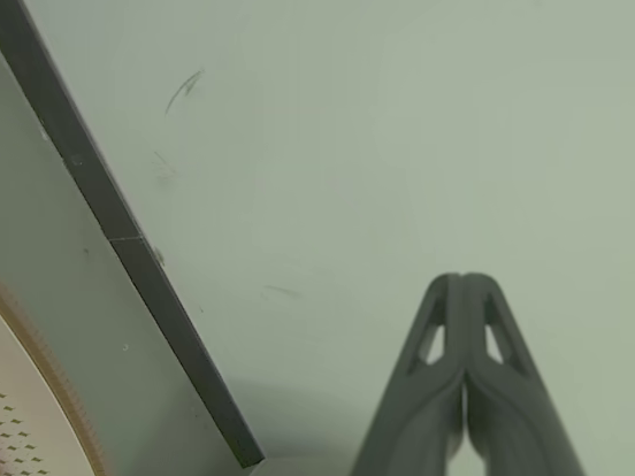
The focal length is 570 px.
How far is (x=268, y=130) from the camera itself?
584 millimetres

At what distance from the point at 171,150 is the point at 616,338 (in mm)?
533

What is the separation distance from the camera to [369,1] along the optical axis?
0.482 meters

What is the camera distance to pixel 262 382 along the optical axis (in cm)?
80.5

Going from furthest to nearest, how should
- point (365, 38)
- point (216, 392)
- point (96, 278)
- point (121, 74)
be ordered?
point (216, 392) > point (96, 278) > point (121, 74) > point (365, 38)

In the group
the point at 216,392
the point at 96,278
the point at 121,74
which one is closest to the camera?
the point at 121,74

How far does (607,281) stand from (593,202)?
4.04 inches

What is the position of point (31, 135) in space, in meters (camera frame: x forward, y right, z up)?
(0.632, -0.275, 0.103)

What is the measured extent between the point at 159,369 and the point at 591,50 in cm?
63.4

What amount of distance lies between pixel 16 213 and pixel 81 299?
0.378 ft

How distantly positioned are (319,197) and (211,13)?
0.661ft

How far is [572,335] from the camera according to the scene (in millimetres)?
615

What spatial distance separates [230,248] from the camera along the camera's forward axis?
0.686 meters

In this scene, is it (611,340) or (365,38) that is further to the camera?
(611,340)

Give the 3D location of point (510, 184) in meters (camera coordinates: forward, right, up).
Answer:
(0.536, 0.189, 0.053)

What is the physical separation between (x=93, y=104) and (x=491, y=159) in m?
0.402

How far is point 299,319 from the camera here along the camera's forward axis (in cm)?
72.0

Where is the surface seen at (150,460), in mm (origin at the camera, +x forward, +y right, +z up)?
(750, -193, -266)

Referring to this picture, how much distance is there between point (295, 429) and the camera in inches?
33.23

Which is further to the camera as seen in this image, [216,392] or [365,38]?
[216,392]

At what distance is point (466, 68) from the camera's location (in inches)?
19.16

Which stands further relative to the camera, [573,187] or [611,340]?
[611,340]

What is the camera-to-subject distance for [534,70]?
46.8 centimetres
